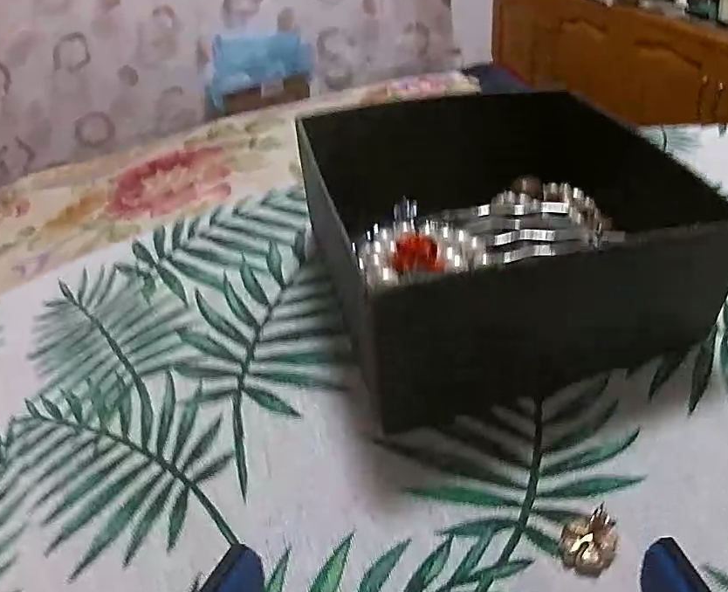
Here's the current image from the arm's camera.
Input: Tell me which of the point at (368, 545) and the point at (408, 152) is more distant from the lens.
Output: the point at (408, 152)
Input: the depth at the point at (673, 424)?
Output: about 15 cm
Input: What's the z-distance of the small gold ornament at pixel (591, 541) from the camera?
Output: about 12 cm
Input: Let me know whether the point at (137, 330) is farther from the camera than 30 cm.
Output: no
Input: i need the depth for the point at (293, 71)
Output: about 182 cm
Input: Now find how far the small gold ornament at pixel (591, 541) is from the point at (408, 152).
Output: about 17 cm
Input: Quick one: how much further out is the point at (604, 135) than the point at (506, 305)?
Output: about 8 cm
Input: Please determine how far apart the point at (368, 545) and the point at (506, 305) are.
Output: about 7 cm
